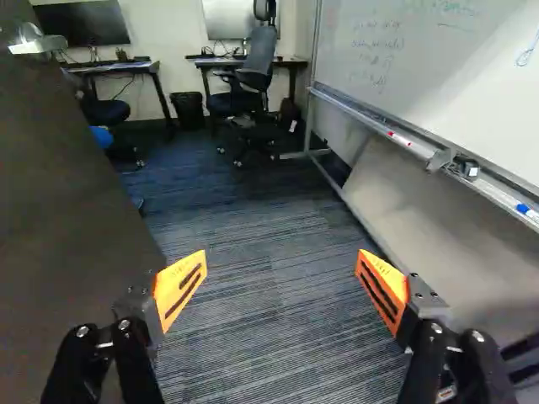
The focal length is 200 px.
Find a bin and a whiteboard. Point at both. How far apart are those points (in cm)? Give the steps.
Bin: at (187, 110), depth ≈ 253.3 cm
Whiteboard: at (438, 76), depth ≈ 68.7 cm
Difference across the image ≈ 186.7 cm
Depth difference = 253.3 - 68.7 = 184.6 cm
Distance = sqrt(difference across the image^2 + depth difference^2) = sqrt(186.7^2 + 184.6^2) = 262.6 cm
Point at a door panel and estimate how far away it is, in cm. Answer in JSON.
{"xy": [68, 194], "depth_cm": 50.7}
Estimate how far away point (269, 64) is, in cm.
162.0
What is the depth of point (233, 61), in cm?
212.7
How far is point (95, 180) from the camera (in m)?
0.631
